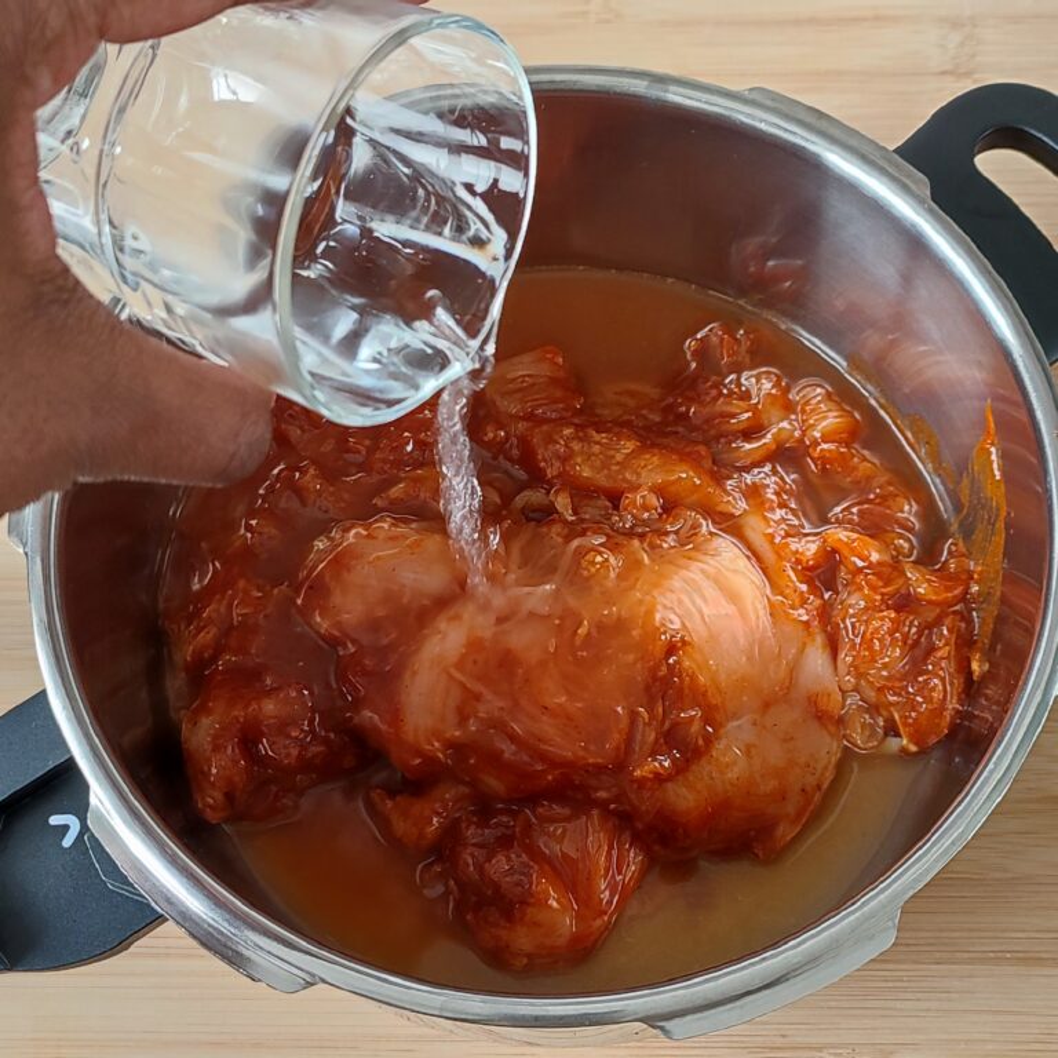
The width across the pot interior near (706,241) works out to 0.229 m.
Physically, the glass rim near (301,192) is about 0.072 m in length.
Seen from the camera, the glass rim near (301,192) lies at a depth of 0.343 m.
